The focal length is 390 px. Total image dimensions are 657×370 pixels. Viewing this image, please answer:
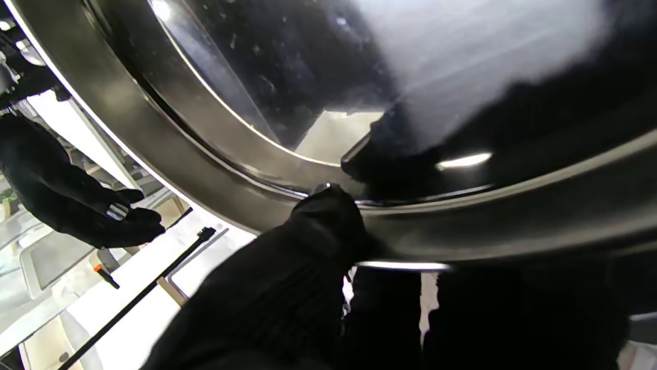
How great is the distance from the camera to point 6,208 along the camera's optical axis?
1.886m

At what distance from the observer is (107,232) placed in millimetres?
402

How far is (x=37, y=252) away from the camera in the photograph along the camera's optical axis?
63.28 inches

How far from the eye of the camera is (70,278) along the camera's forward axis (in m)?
1.450

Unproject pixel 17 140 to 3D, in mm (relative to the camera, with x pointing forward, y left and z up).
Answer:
(364, 271, 38)

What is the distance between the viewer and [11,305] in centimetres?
142.2

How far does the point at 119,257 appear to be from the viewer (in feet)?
4.686

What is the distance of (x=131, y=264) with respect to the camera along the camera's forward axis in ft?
4.656

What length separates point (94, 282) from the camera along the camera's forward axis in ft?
4.614

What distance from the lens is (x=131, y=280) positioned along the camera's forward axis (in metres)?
1.427
